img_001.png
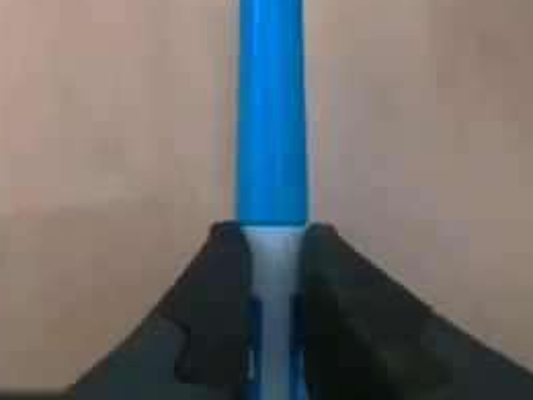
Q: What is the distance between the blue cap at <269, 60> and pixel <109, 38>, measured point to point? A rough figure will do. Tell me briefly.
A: My estimate is 40 mm.
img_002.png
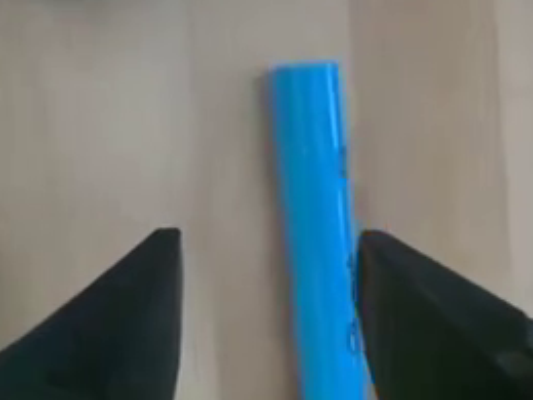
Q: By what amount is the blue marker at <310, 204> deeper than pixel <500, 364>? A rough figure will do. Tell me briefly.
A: The blue marker at <310, 204> is 109 mm farther back.
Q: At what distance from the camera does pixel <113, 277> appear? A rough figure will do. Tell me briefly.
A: 85 mm or so.
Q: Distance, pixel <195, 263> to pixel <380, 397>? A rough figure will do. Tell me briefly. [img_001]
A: Close to 35 mm.
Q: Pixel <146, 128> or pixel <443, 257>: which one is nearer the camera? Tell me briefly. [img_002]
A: Pixel <146, 128> is nearer.
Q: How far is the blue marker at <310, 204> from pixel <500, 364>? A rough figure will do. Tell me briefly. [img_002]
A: About 110 mm, straight-line.
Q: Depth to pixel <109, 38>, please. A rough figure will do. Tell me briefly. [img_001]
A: That's 127 mm.
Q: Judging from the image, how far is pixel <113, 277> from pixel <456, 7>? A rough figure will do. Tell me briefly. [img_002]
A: The distance is about 163 mm.
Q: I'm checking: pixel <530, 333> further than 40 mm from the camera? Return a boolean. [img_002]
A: True
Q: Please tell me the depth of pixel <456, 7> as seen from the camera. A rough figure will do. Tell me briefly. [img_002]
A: Pixel <456, 7> sits about 210 mm away.
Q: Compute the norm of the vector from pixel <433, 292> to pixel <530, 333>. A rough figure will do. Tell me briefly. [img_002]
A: Best guess: 12 mm.
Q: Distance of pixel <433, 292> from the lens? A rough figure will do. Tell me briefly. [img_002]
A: Roughly 83 mm.
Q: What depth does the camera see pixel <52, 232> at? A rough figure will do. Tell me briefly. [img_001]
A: 121 mm from the camera.
